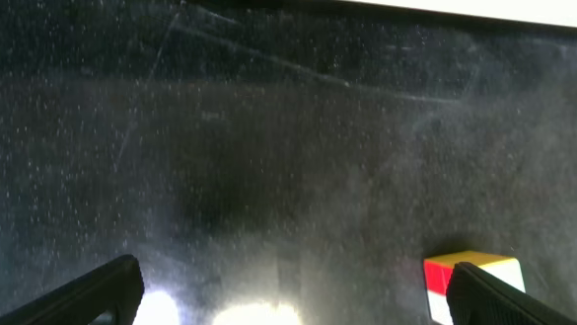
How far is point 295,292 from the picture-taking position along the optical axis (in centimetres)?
24.5

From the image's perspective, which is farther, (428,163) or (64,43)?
(428,163)

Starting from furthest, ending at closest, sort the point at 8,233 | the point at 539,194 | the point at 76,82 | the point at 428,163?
1. the point at 539,194
2. the point at 428,163
3. the point at 76,82
4. the point at 8,233

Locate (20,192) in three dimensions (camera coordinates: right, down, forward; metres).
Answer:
(-0.176, 0.019, 0.214)

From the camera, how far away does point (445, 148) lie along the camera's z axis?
0.295 meters

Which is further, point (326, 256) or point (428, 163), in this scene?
point (428, 163)

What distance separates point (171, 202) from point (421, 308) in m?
0.220

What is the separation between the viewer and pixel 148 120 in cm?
23.9

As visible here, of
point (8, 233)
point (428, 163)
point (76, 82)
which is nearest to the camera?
point (8, 233)

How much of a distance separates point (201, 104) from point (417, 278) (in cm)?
22.7

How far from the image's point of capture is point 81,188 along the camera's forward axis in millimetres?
223

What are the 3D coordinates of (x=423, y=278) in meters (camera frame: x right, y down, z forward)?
(0.115, 0.098, 0.271)

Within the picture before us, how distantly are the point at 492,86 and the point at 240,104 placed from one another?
252mm

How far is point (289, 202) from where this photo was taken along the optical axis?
25.4 cm

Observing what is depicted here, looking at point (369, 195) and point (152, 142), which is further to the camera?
point (369, 195)

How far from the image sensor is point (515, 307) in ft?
0.222

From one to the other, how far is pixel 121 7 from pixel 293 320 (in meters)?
0.269

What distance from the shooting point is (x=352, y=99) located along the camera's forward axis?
11.03 inches

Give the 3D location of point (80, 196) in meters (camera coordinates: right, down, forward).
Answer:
(-0.142, 0.023, 0.222)

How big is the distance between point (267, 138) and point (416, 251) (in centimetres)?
15.9

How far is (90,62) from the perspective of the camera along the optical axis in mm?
236

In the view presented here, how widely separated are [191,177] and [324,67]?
0.471 ft

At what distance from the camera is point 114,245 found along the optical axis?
8.75 inches
